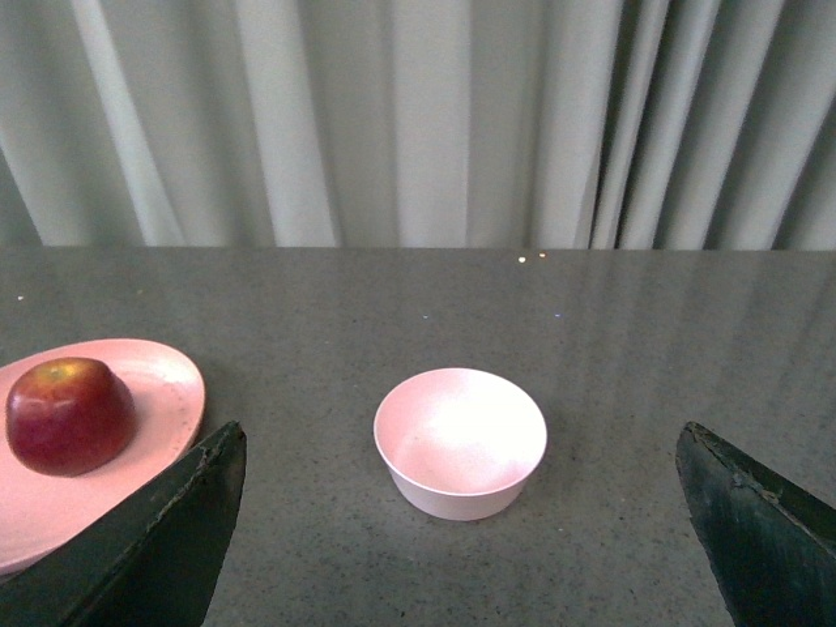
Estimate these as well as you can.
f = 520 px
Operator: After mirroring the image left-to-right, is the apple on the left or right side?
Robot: right
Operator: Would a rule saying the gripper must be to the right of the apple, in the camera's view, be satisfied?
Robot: yes
